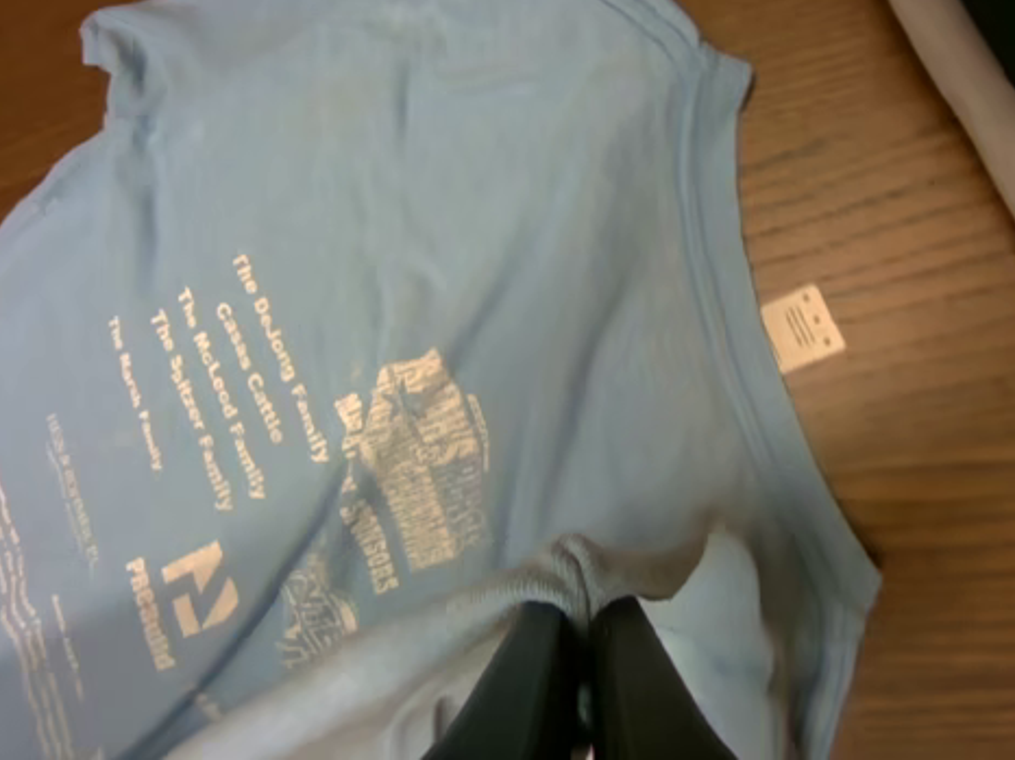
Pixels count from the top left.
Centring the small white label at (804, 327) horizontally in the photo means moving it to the left.
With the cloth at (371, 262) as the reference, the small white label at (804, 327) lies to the right in the picture.
